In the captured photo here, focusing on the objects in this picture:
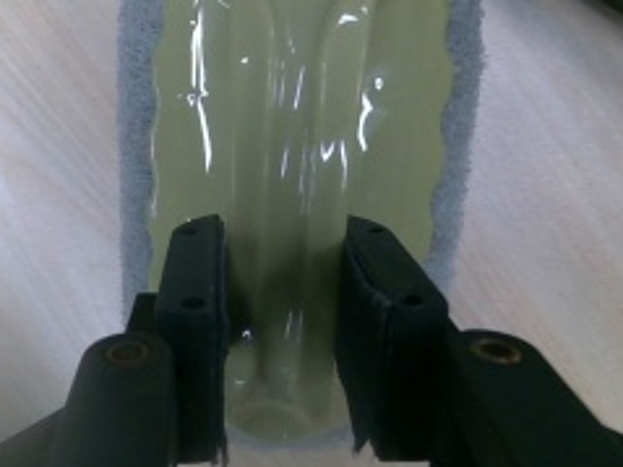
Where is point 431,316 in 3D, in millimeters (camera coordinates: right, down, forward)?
(15, 11, 78)

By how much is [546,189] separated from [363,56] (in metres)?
0.081

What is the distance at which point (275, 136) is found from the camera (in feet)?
0.307

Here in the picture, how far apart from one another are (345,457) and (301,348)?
0.091m

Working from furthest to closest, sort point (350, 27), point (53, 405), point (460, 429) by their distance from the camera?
point (53, 405), point (350, 27), point (460, 429)

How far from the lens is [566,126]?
0.152m

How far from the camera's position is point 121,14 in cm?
13.9

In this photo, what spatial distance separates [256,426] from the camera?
0.104 m

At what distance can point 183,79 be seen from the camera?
0.336 feet

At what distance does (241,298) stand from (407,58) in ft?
0.169

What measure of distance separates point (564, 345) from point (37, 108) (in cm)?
15.8

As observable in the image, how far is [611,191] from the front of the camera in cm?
15.6

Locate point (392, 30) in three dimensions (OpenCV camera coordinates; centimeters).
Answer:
(1.4, -3.5, 10.1)

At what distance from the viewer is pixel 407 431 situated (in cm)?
8.2

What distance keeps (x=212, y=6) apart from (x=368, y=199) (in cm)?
4.4

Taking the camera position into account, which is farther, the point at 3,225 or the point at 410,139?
the point at 3,225

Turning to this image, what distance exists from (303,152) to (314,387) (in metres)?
0.041

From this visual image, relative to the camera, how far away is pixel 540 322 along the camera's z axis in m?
0.165

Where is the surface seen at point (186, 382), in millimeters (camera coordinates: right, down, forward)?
(-17, 20, 75)

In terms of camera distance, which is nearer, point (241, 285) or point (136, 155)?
point (241, 285)

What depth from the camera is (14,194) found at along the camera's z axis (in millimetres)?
149

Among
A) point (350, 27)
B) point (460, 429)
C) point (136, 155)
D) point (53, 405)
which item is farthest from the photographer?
point (53, 405)

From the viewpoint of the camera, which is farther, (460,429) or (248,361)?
(248,361)
